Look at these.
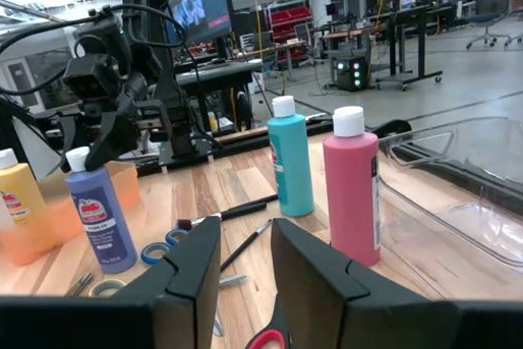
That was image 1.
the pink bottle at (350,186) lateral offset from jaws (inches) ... right: 4.5
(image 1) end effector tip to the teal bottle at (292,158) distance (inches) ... 13.0
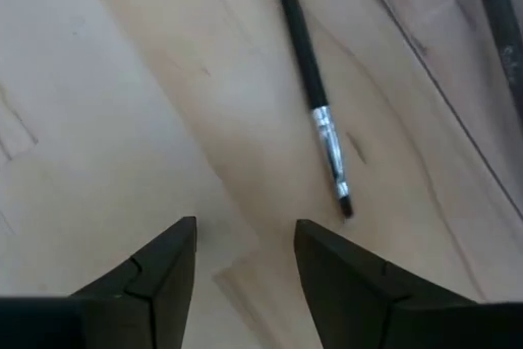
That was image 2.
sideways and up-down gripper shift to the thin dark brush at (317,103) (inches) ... right: 1.0, then up: 1.5
